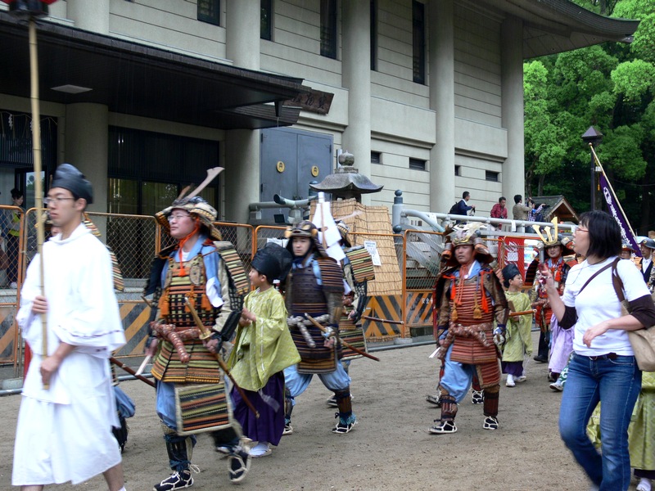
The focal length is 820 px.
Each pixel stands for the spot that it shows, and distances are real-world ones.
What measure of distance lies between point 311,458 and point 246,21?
13.1 meters

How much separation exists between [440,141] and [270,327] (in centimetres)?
1789

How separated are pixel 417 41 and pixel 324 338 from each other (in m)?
17.9

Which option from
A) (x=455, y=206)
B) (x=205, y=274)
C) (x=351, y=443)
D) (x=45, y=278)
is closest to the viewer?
(x=45, y=278)

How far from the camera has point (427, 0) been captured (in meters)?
23.5

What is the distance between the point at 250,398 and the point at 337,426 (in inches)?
50.5

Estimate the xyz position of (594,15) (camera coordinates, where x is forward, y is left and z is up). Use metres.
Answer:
(25.12, -8.19, 7.06)

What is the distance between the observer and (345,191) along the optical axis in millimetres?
14875

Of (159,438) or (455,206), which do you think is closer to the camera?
(159,438)

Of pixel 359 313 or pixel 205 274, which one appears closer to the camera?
pixel 205 274

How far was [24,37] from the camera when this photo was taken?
11344 mm

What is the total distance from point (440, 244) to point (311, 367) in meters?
9.18

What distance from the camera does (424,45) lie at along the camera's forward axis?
2352cm

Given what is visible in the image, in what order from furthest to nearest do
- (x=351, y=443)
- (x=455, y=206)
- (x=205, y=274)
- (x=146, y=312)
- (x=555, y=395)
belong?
(x=455, y=206), (x=146, y=312), (x=555, y=395), (x=351, y=443), (x=205, y=274)

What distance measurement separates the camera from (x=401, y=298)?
47.4 feet

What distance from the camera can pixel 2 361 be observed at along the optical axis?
32.2ft

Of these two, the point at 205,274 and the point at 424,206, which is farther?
the point at 424,206

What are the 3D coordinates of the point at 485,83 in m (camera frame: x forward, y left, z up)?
(25.84, -4.98, 5.11)

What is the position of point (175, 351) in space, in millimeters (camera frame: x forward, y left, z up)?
(5422, 1007, -703)

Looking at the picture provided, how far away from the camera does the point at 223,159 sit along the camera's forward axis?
1831cm

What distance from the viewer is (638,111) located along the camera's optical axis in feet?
116

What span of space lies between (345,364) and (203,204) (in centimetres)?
341

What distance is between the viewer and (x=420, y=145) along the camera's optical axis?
23141 mm
